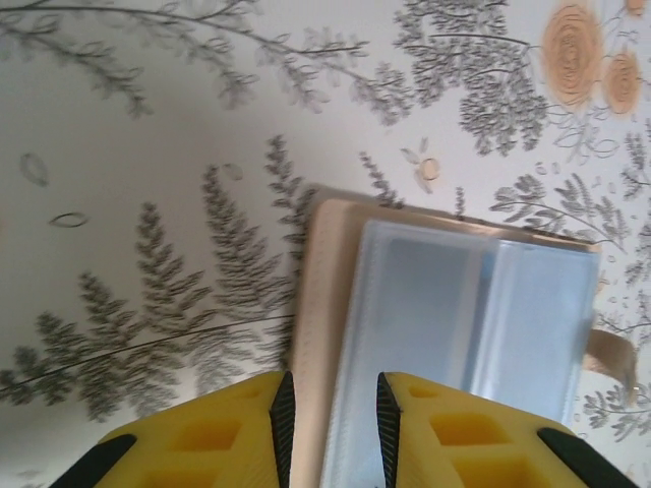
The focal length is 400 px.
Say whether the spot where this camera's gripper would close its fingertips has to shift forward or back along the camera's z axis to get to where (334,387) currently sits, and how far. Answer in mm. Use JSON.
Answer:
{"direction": "forward", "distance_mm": 27}

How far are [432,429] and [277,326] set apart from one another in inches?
2.38

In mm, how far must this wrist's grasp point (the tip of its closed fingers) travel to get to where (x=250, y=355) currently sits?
31

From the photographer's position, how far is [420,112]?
0.131 metres

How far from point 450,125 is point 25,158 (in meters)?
0.122

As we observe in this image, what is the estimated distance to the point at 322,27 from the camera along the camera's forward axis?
110 mm

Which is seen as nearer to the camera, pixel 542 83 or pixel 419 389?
pixel 419 389

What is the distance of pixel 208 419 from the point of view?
69 mm

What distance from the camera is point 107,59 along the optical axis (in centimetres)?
8.7

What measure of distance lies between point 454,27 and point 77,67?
113 mm

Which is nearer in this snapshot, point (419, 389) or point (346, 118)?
point (419, 389)

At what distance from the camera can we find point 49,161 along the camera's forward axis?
0.085 m

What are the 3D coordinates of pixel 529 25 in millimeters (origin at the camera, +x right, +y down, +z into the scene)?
(77, -84, 150)

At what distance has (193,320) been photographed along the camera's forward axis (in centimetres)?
10.4

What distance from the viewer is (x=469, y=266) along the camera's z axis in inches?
5.40

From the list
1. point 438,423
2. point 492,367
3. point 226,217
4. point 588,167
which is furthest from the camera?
point 588,167

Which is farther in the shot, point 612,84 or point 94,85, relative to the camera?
point 612,84

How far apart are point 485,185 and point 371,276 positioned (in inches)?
2.63

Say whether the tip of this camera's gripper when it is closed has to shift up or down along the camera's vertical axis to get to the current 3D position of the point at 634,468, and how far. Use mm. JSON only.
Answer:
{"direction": "down", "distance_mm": 107}

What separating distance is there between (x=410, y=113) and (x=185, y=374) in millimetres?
104

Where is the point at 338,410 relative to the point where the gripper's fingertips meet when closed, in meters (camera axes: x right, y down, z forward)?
(0.001, 0.015, 0.024)

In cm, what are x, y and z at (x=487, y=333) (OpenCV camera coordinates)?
(6.0, 3.4, 14.8)

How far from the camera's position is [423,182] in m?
0.135

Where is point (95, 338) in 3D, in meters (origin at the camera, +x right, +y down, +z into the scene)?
(-0.056, 0.022, 0.094)

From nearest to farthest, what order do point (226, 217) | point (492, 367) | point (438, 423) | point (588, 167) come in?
1. point (438, 423)
2. point (226, 217)
3. point (492, 367)
4. point (588, 167)

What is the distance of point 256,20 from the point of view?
0.101 m

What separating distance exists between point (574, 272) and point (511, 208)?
0.043 metres
